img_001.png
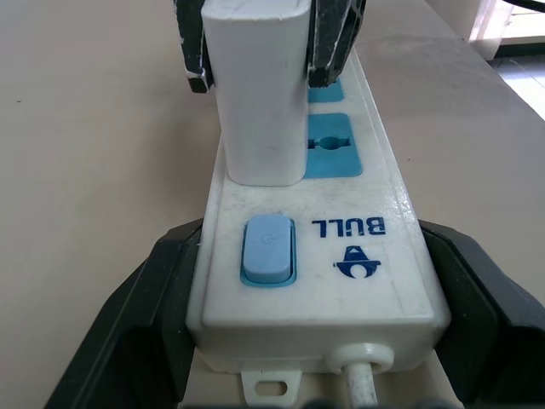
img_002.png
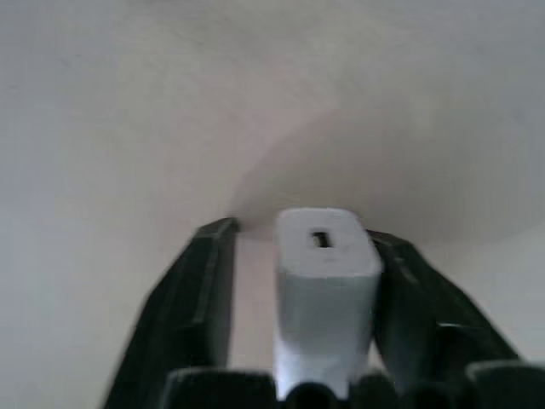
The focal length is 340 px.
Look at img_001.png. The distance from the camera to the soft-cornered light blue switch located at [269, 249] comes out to 79 millimeters.
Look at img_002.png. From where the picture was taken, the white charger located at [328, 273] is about 76 millimeters away.
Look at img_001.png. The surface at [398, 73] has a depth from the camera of 208 millimeters.
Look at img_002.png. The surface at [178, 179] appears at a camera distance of 104 millimeters.
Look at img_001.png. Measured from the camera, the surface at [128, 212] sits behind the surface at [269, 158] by 44 millimeters.
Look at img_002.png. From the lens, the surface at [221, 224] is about 97 millimeters away.
